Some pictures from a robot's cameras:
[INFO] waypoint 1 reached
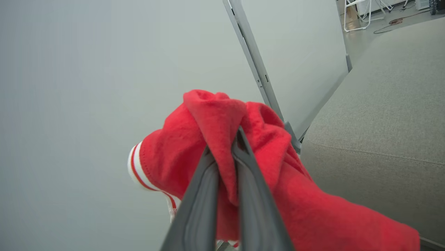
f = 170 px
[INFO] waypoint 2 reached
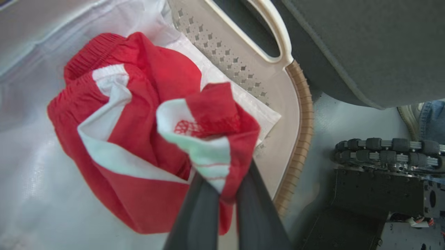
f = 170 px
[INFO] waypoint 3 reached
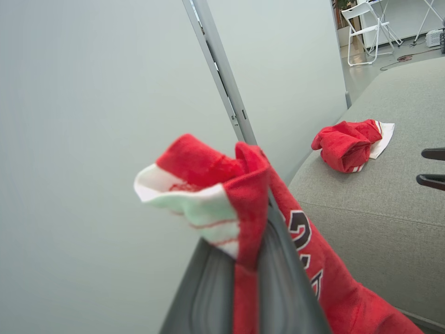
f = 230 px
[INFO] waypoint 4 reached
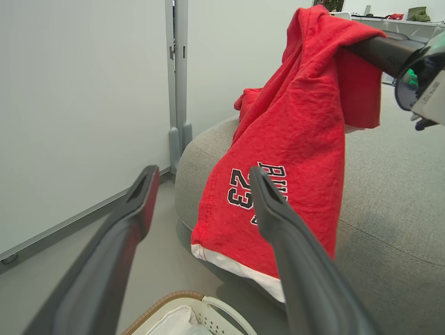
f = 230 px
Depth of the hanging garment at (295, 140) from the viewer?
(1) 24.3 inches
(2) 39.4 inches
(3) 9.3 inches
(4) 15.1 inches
(3) 9.3 inches
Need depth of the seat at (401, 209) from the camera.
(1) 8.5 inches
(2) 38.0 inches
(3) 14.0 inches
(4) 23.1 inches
(3) 14.0 inches
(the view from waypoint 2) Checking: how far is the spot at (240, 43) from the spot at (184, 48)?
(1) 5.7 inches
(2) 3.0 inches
(2) 3.0 inches
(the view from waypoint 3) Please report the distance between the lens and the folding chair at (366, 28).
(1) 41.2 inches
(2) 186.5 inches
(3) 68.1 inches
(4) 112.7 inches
(4) 112.7 inches
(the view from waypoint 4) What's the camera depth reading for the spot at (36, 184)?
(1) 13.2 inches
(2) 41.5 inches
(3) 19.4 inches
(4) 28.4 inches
(3) 19.4 inches
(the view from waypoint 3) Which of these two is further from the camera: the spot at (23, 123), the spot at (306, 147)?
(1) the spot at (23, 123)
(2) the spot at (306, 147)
(2) the spot at (306, 147)
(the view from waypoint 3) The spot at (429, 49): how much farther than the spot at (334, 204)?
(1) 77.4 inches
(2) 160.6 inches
(1) 77.4 inches
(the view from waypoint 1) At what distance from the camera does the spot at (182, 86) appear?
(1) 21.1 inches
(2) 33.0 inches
(1) 21.1 inches
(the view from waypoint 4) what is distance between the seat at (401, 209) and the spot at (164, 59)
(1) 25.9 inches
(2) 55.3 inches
(1) 25.9 inches
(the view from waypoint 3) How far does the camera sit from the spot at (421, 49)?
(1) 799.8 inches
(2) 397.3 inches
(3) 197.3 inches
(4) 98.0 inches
(4) 98.0 inches
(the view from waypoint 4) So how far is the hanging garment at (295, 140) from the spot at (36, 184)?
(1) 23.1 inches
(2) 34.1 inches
(1) 23.1 inches
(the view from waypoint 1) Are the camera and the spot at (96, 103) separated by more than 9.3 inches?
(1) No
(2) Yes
(2) Yes
